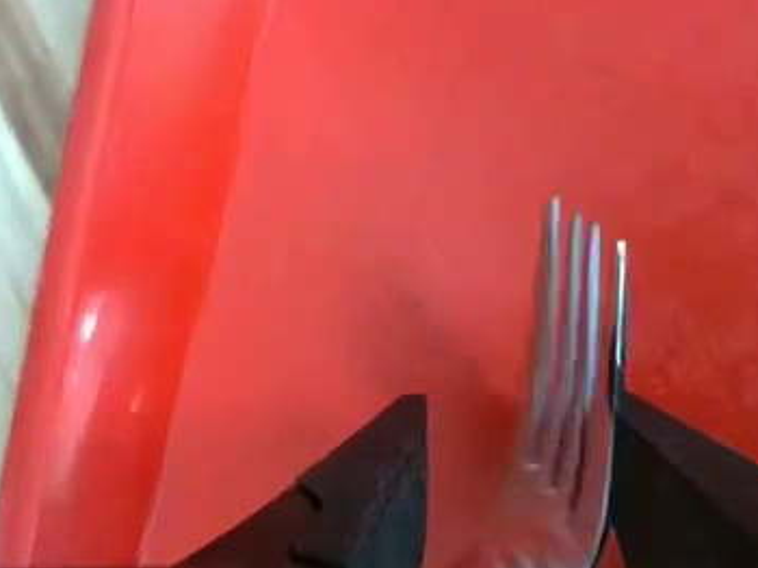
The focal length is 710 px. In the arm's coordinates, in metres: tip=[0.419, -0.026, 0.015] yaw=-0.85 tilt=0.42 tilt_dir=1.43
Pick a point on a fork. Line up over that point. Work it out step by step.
Fork: at (557, 419)
Spot straight below the gripper: (537, 405)
Gap right in the image ~ 0.004 m
Gap up in the image ~ -0.002 m
Image right, in the arm's axes = (cos(yaw), sin(yaw)) = (cos(-0.85), sin(-0.85)) = (0.660, -0.751)
Image up, in the arm's axes = (-sin(yaw), cos(yaw)) = (0.751, 0.660)
Move = gap right * image right + gap up * image up = 0.004 * (0.660, -0.751) + (-0.002) * (0.751, 0.660) = (0.001, -0.004) m
Goal = tip + move = (0.419, -0.026) + (0.001, -0.004) = (0.420, -0.030) m
Length of the move = sqrt(0.001**2 + (-0.004)**2) = 0.004 m
Lined up already (within 0.02 m)? 0.004 < 0.02, so yes
